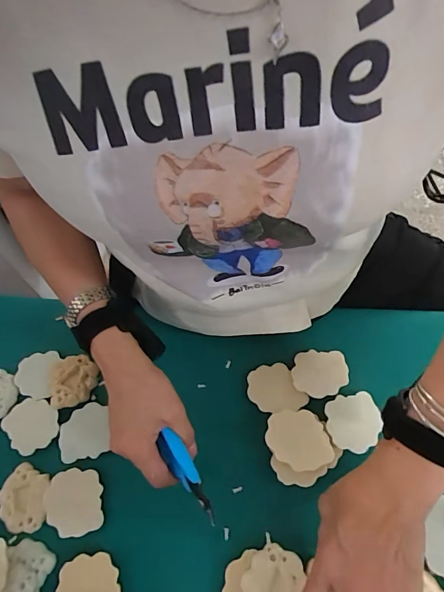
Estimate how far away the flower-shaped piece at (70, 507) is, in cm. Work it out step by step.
Edge pixels: (73, 468), (73, 537)
Real size ≈ 7.2 cm
Apparent size = 537 - 468 = 69 px
Focal length ≈ 380 px
Depth = focal length * real size / apparent size = 380 * 7.2 / 69 = 39.7 cm
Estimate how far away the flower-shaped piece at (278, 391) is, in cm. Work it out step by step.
Edge pixels: (247, 395), (307, 395)
Real size ≈ 6.9 cm
Apparent size = 307 - 247 = 60 px
Depth = focal length * real size / apparent size = 380 * 6.9 / 60 = 43.7 cm
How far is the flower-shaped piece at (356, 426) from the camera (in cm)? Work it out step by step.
Edge pixels: (359, 391), (359, 454)
Real size ≈ 6.7 cm
Apparent size = 454 - 391 = 63 px
Depth = focal length * real size / apparent size = 380 * 6.7 / 63 = 40.4 cm
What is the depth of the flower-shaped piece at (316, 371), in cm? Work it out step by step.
Edge pixels: (290, 374), (348, 374)
Real size ≈ 6.6 cm
Apparent size = 348 - 290 = 58 px
Depth = focal length * real size / apparent size = 380 * 6.6 / 58 = 43.2 cm
